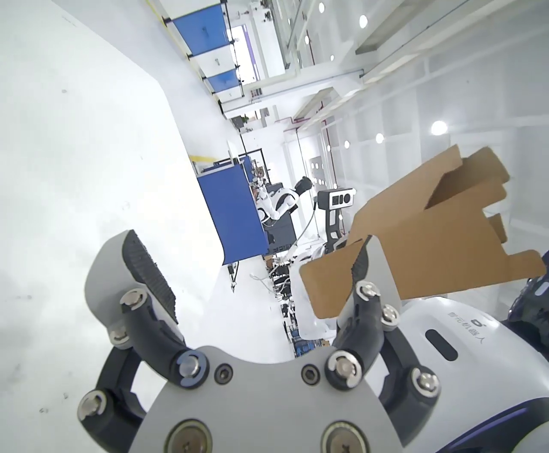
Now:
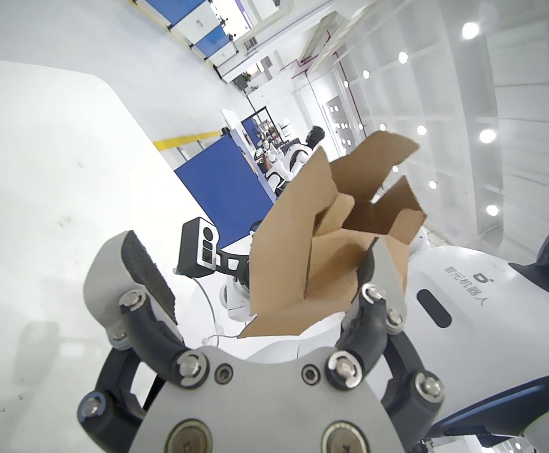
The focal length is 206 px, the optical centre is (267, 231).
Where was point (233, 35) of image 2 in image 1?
[242, 81]
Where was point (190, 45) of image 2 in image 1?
[203, 77]
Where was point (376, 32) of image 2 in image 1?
[361, 113]
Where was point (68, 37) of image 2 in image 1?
[98, 32]
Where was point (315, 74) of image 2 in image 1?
[303, 133]
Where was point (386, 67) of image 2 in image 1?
[364, 143]
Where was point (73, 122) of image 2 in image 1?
[138, 116]
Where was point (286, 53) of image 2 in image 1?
[282, 109]
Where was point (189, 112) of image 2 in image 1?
[189, 134]
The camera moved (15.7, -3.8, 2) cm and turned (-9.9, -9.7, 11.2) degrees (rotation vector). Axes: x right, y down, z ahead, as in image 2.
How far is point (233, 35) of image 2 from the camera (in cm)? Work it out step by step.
Same point in image 1: (242, 81)
Lens distortion: too large to triangulate
Depth ≈ 519.0 cm
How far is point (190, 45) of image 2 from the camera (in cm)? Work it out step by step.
Same point in image 1: (203, 77)
Lens distortion: too large to triangulate
Depth ≈ 471.0 cm
